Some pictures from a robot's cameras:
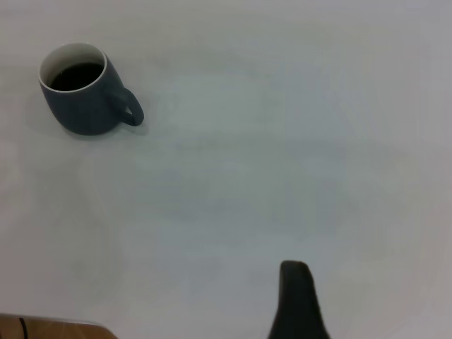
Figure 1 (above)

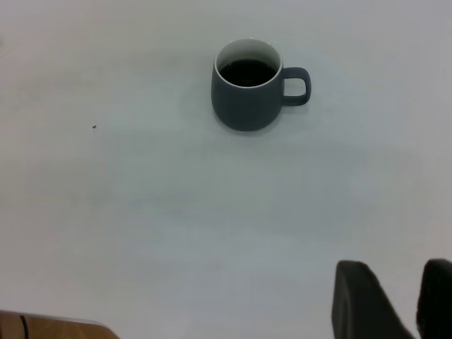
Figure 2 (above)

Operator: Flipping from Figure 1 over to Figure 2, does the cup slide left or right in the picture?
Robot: right
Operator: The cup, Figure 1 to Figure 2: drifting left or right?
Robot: right
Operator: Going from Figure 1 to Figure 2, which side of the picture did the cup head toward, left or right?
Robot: right
